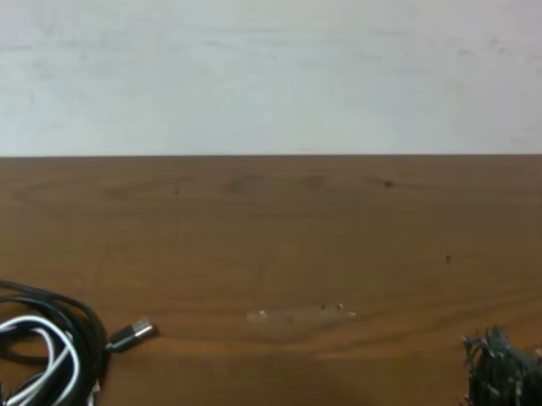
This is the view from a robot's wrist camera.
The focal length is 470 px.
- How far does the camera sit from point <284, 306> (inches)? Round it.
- Its depth is about 14in.
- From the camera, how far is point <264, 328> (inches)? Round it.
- It's about 13in away.
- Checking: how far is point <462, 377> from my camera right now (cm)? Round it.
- 31cm or so.
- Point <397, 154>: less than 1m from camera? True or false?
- true
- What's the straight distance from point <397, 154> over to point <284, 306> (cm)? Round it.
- I'd say 33cm.
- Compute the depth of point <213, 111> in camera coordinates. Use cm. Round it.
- Its depth is about 58cm.
